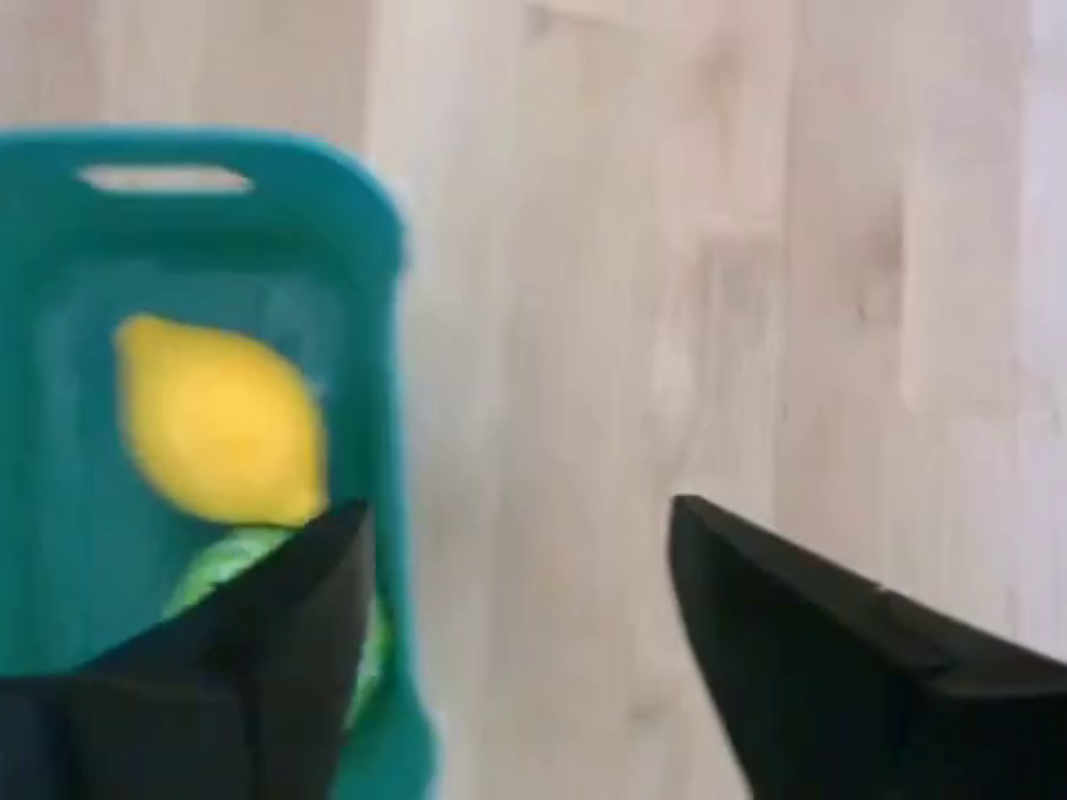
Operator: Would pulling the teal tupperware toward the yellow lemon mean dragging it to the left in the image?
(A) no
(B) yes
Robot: (A)
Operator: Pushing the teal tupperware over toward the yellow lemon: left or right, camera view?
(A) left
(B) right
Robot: (B)
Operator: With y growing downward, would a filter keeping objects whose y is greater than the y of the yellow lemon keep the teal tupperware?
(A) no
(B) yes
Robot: (B)
